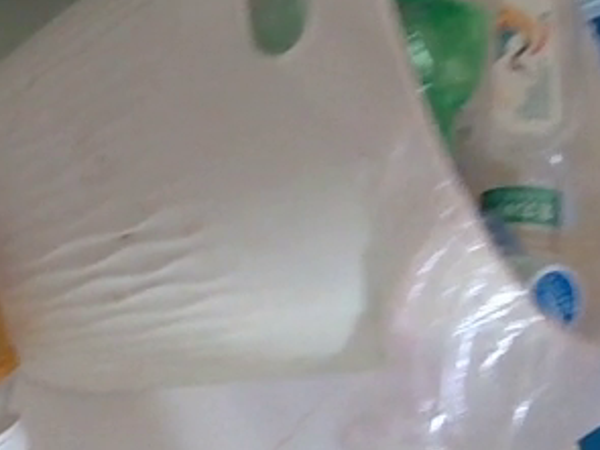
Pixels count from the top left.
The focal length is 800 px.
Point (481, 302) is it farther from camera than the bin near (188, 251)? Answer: no
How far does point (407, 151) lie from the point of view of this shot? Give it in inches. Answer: 9.9 in
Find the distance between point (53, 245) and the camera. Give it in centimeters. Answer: 35.9 cm
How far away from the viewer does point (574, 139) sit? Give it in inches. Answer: 18.0 in
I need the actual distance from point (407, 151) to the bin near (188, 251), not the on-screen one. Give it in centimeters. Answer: 10.8 cm
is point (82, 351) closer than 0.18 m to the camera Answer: no
